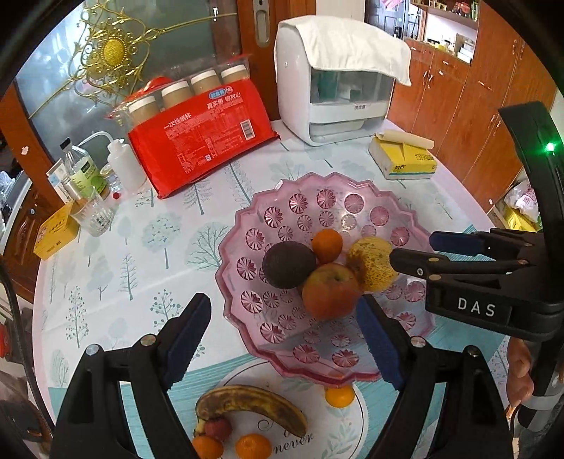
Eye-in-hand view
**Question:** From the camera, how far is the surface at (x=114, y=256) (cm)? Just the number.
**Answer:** 33

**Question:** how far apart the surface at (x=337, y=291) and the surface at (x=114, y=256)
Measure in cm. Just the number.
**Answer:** 39

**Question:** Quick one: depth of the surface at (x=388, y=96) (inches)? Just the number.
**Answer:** 16

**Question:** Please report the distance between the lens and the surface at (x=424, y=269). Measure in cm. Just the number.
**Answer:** 12

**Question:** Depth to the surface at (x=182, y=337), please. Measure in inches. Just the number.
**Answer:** 3

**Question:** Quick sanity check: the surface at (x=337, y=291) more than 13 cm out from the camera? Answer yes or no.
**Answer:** Yes

